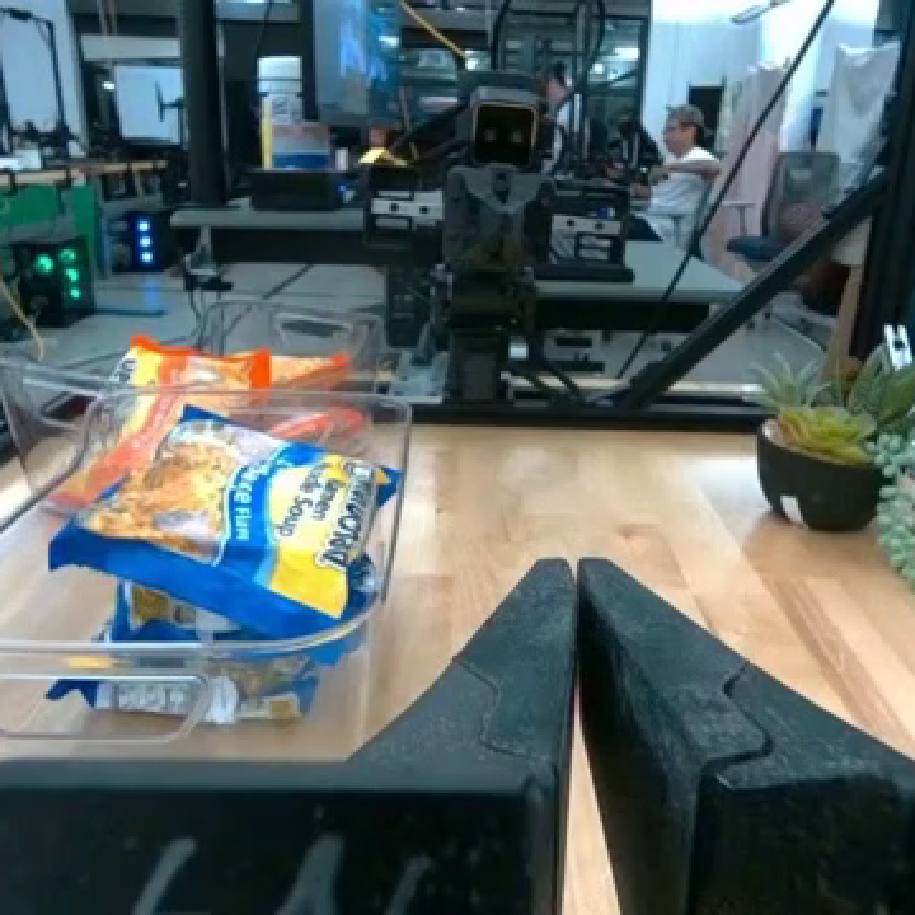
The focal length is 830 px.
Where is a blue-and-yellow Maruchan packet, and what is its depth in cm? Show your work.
Location: (232, 524)
Edges: (118, 485), (355, 561)
Span in pixels = sqrt((355 - 118)^2 + (561 - 485)^2) = 249 px
Real span ≈ 10.3 cm
Depth = focal length * real span / span in pixels = 830 * 10.3 / 249 = 34.3 cm
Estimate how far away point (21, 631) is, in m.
0.416
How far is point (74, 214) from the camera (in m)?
4.864
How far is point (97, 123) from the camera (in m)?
5.040
